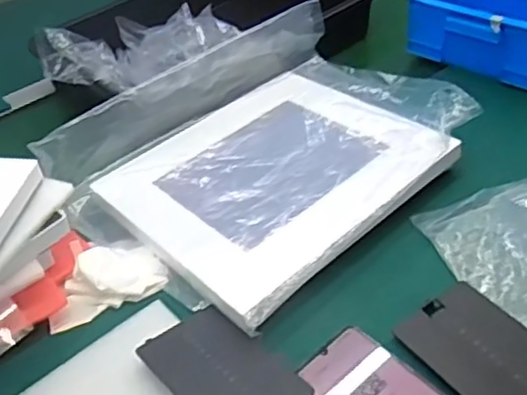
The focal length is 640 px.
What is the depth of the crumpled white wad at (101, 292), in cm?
59.5
